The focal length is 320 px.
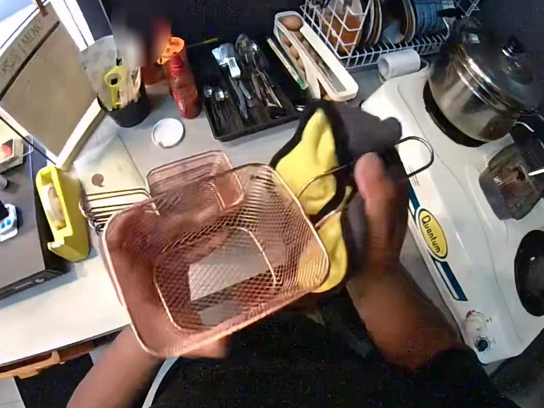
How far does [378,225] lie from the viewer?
0.693ft

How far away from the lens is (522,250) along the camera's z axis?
23.30 inches

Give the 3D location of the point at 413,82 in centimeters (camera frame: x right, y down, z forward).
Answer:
(34.5, -29.3, 67.9)

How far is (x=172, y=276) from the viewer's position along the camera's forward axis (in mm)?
256

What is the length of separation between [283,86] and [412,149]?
1.135 ft

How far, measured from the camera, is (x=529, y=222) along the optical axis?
61.7cm

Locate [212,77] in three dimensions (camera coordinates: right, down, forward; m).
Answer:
(-0.145, -0.316, 0.745)

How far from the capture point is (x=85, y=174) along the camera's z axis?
0.66m

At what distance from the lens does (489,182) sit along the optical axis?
0.59 metres

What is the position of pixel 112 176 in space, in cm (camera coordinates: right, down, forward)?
(-36.0, -6.5, 65.9)

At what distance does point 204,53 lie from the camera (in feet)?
2.50

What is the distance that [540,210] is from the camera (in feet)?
2.03

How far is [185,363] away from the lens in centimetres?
27.1
